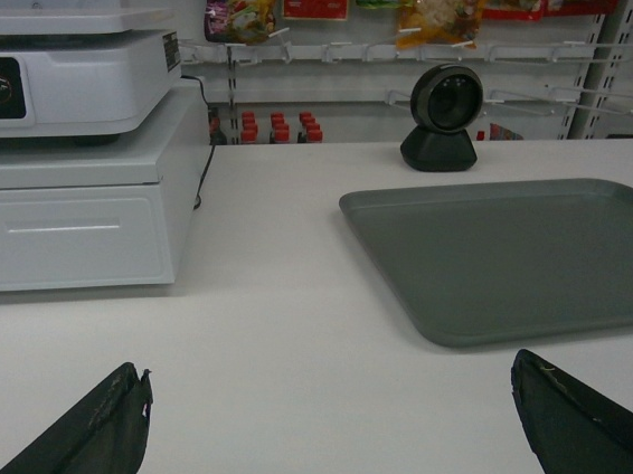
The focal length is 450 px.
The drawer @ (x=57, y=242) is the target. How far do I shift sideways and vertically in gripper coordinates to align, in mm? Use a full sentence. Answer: Move the gripper 171 mm to the left and 78 mm down.
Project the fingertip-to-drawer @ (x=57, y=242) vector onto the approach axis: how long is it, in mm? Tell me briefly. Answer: 219 mm from the fingertips.
